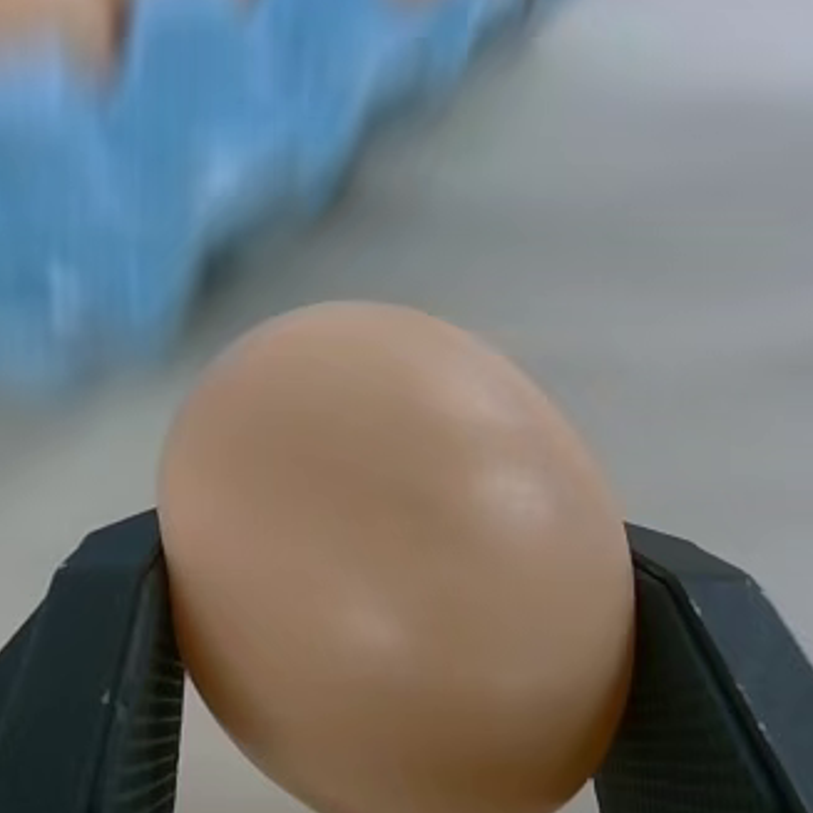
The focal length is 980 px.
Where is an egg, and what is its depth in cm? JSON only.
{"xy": [394, 525], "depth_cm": 7.7}
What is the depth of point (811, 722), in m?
0.06
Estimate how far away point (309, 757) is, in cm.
7.7
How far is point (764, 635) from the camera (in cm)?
7.1
